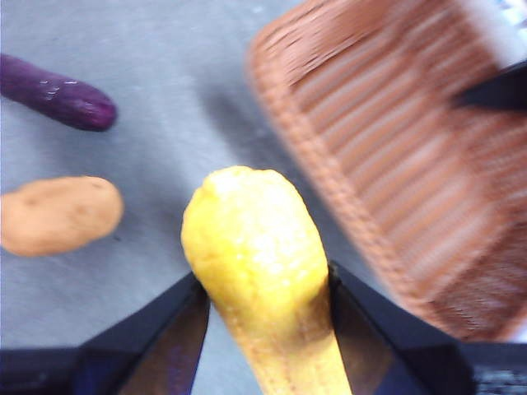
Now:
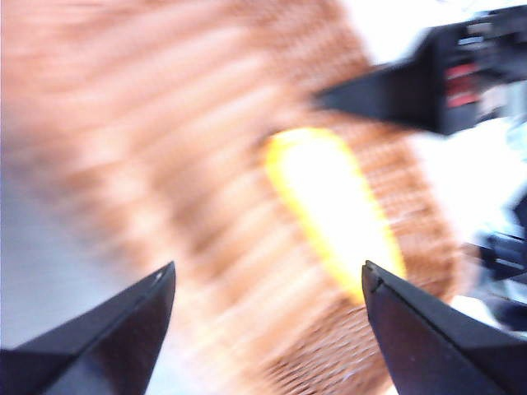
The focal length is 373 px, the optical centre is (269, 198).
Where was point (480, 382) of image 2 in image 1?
on the gripper
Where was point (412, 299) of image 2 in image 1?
on the gripper
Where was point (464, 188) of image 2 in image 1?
out of view
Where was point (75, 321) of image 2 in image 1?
on the gripper
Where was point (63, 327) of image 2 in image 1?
on the gripper
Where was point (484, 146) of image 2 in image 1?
out of view
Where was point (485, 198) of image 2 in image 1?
out of view
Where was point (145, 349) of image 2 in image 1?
on the gripper
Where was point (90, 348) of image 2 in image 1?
on the gripper
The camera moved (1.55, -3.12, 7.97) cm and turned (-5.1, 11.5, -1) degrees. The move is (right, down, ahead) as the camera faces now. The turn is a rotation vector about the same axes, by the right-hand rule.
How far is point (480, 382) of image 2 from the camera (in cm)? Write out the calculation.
In image 1: it moves with the camera, so can't triangulate
Estimated depth ≈ 7.8 cm
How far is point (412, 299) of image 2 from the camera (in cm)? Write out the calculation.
In image 1: it moves with the camera, so can't triangulate
Estimated depth ≈ 10.3 cm
